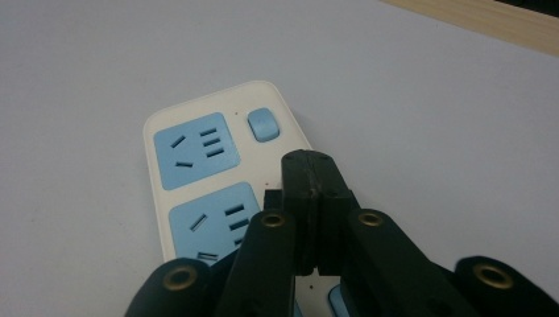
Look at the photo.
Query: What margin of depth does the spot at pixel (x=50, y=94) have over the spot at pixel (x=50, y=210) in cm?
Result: The depth of the spot at pixel (x=50, y=94) exceeds that of the spot at pixel (x=50, y=210) by 5.0 centimetres.
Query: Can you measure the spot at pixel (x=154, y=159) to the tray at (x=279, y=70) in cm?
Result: I can't find the tray in this picture.
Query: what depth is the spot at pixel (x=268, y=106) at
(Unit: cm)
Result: The spot at pixel (x=268, y=106) lies at roughly 14.0 centimetres from the camera.
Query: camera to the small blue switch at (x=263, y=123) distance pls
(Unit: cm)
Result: The estimated depth of the small blue switch at (x=263, y=123) from the camera is 13.2 centimetres.
